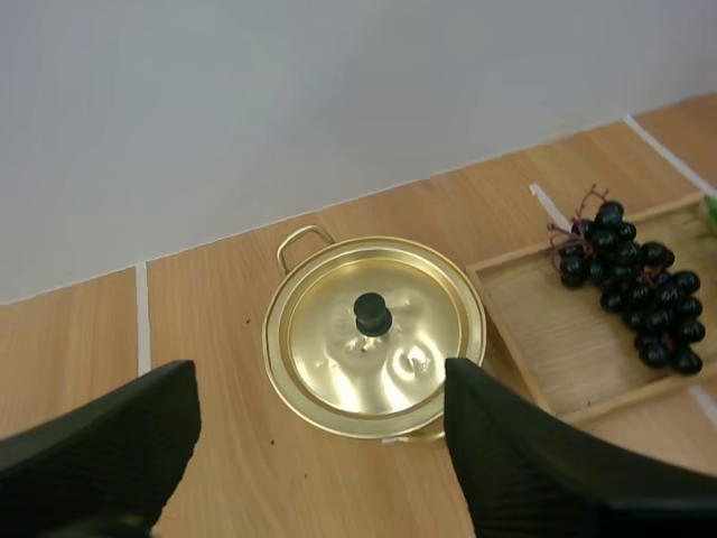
### Estimate how far from the lens the black knob @ (373, 313) is. Report lengths in cm. Number only.
30.9

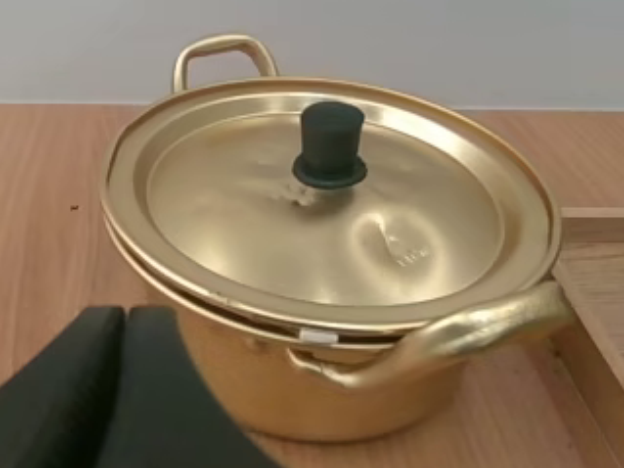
### Estimate how far from the lens the pot @ (335, 269) is. Report lengths in cm. Number only.
25.3

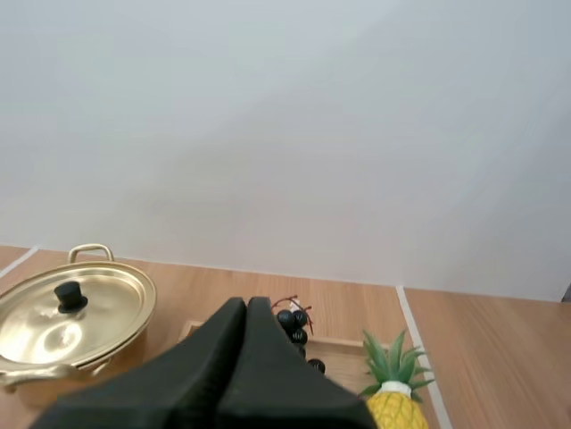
### Estimate how far from the lens pixel (533, 358) is. Report lengths in cm. Number only.
43.4

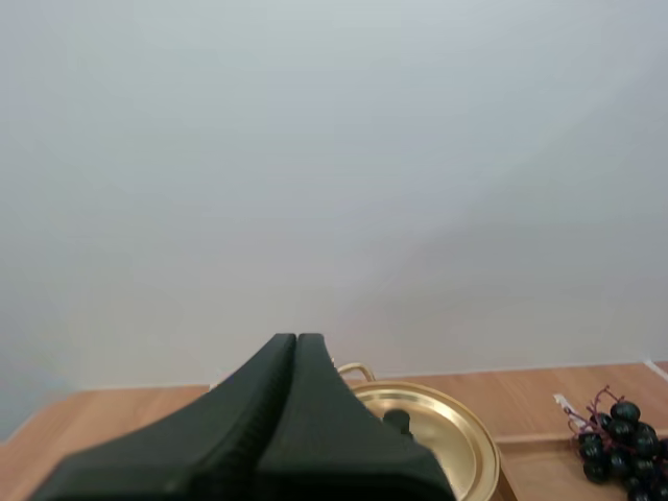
### Estimate how far from the lens the grapes @ (616, 442) is. Report lengths in cm. Number only.
37.4

